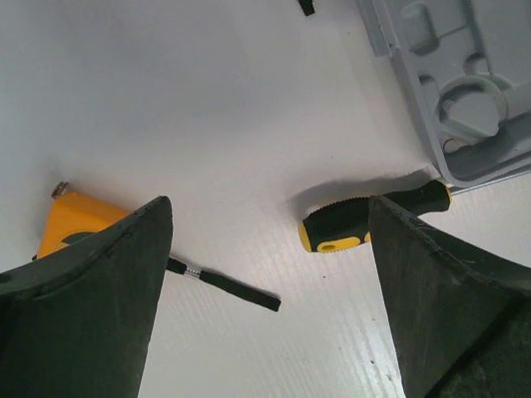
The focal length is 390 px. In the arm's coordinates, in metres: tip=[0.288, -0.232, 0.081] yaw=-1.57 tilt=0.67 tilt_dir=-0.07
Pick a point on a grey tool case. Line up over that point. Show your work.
Grey tool case: pixel (477, 4)
Where the gripper would land: (265, 168)
Offset right in the image ≈ 0.102 m
Offset up in the image ≈ 0.083 m
Image right, in the arm's axes = (cos(yaw), sin(yaw)) = (cos(-1.57), sin(-1.57)) = (0.001, -1.000)
Image up, in the arm's axes = (-sin(yaw), cos(yaw)) = (1.000, 0.001)
Move = offset right * image right + offset up * image up = 0.102 * (0.001, -1.000) + 0.083 * (1.000, 0.001) = (0.083, -0.102) m
Goal = tip + move = (0.288, -0.232) + (0.083, -0.102) = (0.371, -0.334) m
Distance to move = sqrt(0.083^2 + (-0.102)^2) = 0.132 m
Already lined up (within 0.02 m)? 0.132 >= 0.02, so no
